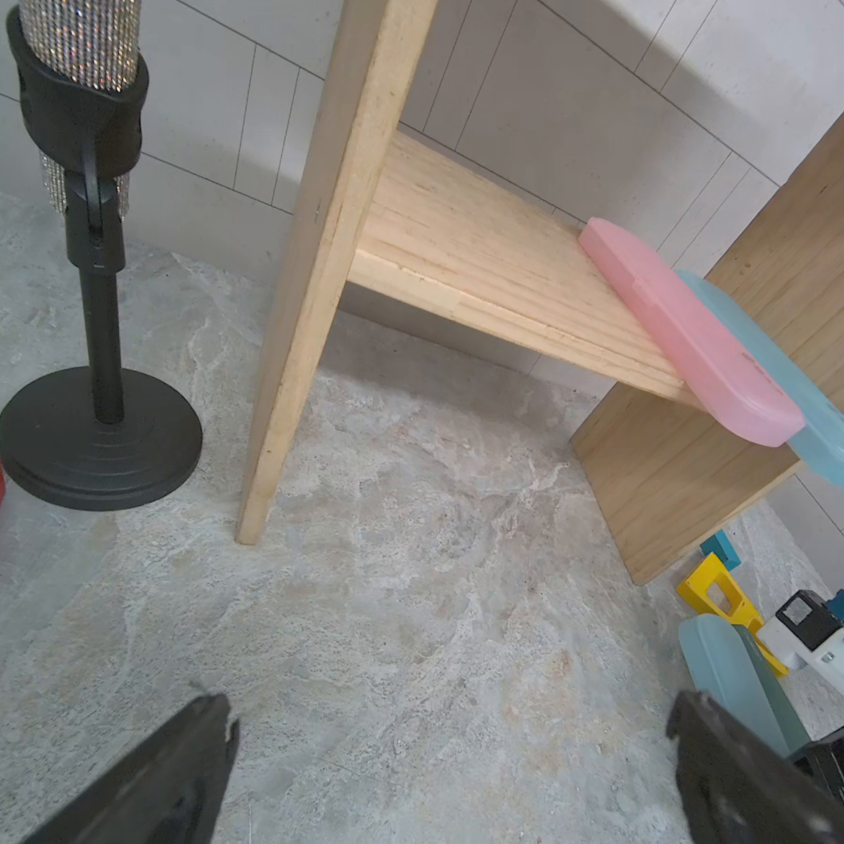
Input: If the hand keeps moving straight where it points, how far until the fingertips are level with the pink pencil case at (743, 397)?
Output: about 7.3 inches
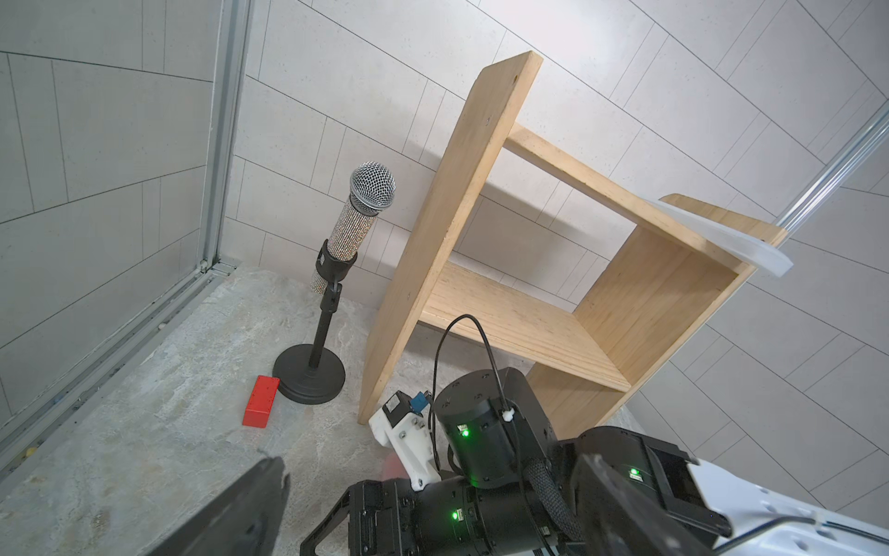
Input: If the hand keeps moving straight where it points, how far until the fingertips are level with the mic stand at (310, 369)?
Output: about 12.5 inches
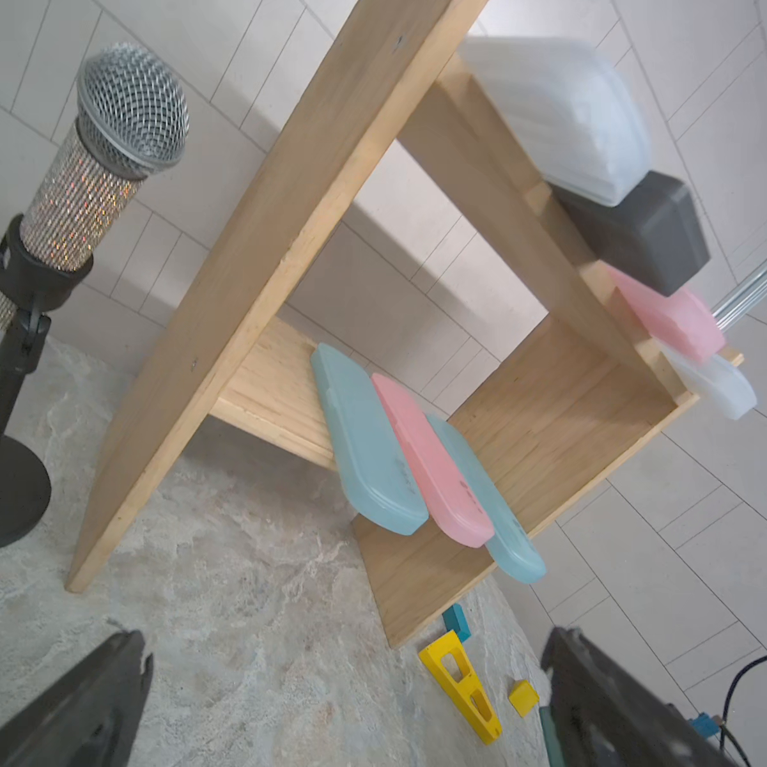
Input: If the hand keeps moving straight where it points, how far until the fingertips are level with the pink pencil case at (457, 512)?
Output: about 8.6 inches
